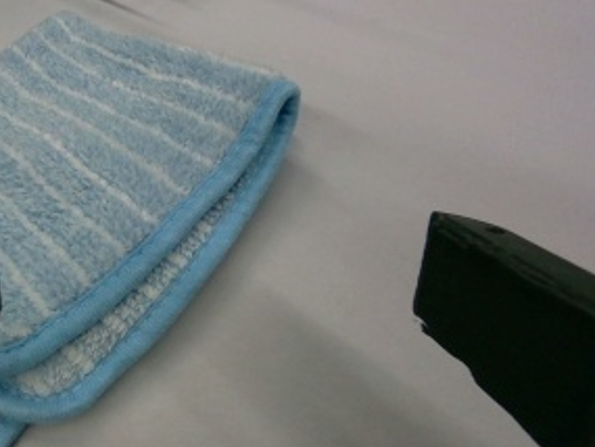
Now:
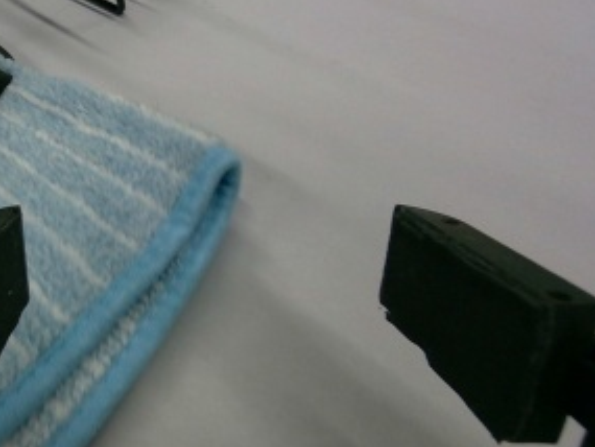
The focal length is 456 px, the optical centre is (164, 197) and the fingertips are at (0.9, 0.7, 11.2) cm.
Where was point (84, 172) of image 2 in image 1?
[160, 108]
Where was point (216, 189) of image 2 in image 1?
[278, 114]
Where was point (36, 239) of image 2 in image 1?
[123, 161]
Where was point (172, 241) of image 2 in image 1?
[243, 157]
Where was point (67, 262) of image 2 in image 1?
[152, 176]
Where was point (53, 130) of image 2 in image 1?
[127, 79]
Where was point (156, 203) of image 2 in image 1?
[227, 128]
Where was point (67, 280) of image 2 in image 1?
[153, 191]
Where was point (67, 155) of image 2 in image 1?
[143, 98]
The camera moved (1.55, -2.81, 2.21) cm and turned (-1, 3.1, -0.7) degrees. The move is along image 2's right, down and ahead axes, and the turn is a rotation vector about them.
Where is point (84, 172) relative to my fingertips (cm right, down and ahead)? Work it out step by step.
Match in image 1: (160, 108)
Lens distortion: small
Corrected for the turn = (160, 108) rotated by (1, -3.1, 0.7) degrees = (136, 99)
Shift in y = 99 − 172 = -73 px
Pixels from centre = 99 − 197 = -98 px
Depth = (focal length × move down − pixels from centre × move ahead) ÷ shift = (456 × (-2.81) − (-98) × 2.21) ÷ (-73) = (-1281.36 − (-216.58)) ÷ (-73) = -1064.78 ÷ (-73) = 14.6 cm
Right of the camera = (x − centre x) × depth ÷ focal length = (84 − 164) × 14.6 ÷ 456 = -2.6 cm
Down from the camera = (y − centre y) × depth ÷ focal length = (172 − 197) × 14.6 ÷ 456 = -0.8 cm
Offset = (right, down, depth) − fingertips = (-2.6, -0.8, 14.6) − (0.9, 0.7, 11.2) = (-3.5, -1.5, 3.4) cm
Would the fingertips close on that exact spot? no
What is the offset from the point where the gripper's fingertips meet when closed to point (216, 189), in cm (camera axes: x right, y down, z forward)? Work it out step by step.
Match in image 1: (278, 114)
Lens distortion: small
Corrected for the turn = (278, 114) rotated by (1, -3.1, 0.7) degrees = (253, 108)
Shift in y = 108 − 189 = -81 px
Pixels from centre = 108 − 197 = -89 px
Depth = (focal length × move down − pixels from centre × move ahead) ÷ shift = (456 × (-2.81) − (-89) × 2.21) ÷ (-81) = (-1281.36 − (-196.69)) ÷ (-81) = -1084.67 ÷ (-81) = 13.4 cm
Right of the camera = (x − centre x) × depth ÷ focal length = (216 − 164) × 13.4 ÷ 456 = 1.5 cm
Down from the camera = (y − centre y) × depth ÷ focal length = (189 − 197) × 13.4 ÷ 456 = -0.2 cm
Offset = (right, down, depth) − fingertips = (1.5, -0.2, 13.4) − (0.9, 0.7, 11.2) = (0.6, -0.9, 2.2) cm
Would the fingertips close on that exact spot? no
